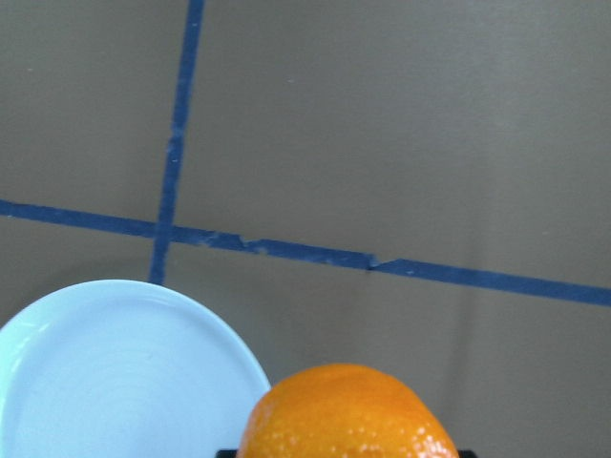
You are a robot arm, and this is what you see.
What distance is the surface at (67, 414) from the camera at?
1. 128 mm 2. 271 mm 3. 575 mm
2
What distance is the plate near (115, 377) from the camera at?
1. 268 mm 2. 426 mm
1
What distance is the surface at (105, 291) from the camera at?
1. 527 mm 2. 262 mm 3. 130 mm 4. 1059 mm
2
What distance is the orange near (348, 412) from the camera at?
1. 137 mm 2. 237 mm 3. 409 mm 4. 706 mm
1
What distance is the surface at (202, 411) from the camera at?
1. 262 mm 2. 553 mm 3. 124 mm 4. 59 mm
1
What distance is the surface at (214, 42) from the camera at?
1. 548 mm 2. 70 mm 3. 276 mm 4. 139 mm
3
